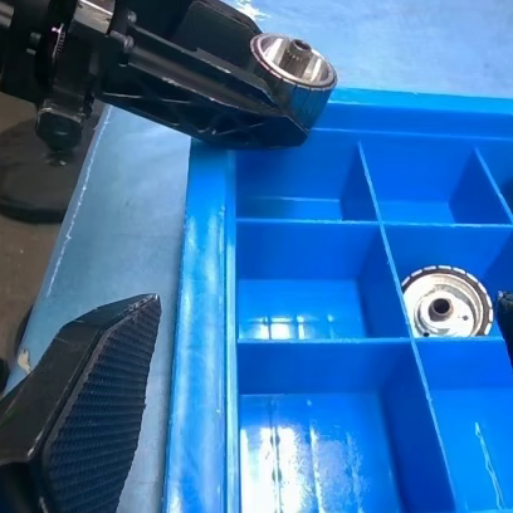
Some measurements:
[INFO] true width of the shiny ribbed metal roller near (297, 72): 3.3 cm.
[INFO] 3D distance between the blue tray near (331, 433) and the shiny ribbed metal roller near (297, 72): 13.2 cm.
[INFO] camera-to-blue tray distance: 18.7 cm.
